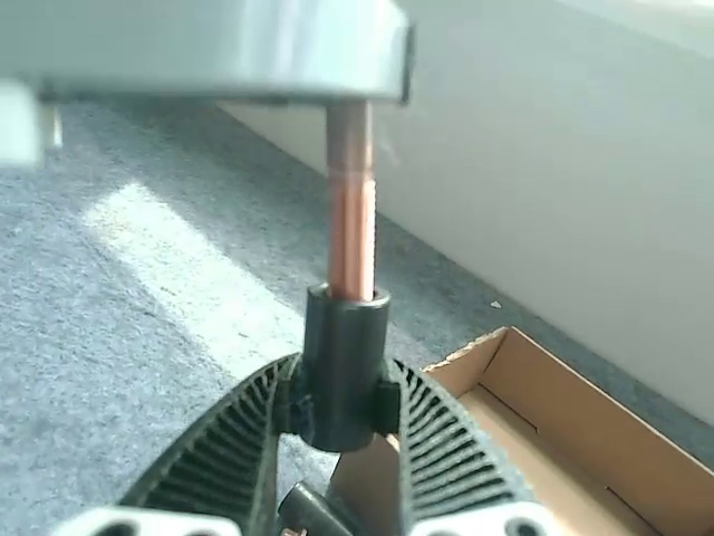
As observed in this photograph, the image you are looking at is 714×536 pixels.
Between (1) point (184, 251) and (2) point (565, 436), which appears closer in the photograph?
(2) point (565, 436)

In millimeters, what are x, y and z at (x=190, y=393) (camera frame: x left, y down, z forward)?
(97, 67, 273)

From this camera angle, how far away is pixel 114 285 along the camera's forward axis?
0.33m

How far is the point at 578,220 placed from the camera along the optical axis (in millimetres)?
444

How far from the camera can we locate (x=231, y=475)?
0.09m

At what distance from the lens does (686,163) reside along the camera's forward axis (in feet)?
1.27

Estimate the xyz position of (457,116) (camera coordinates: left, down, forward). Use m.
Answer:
(-0.086, -0.147, 0.488)

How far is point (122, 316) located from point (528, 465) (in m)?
0.26

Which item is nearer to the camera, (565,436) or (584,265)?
(565,436)

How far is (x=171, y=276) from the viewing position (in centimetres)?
35.3

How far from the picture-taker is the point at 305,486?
23.3 cm

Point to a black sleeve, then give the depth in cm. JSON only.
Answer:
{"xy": [347, 324], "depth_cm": 10.8}

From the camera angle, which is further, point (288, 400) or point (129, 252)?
point (129, 252)

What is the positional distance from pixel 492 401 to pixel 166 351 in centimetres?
21.4

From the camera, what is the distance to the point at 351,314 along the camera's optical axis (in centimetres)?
10.7

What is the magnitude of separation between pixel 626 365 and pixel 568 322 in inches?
2.37

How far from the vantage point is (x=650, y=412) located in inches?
15.96

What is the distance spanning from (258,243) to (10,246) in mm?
170
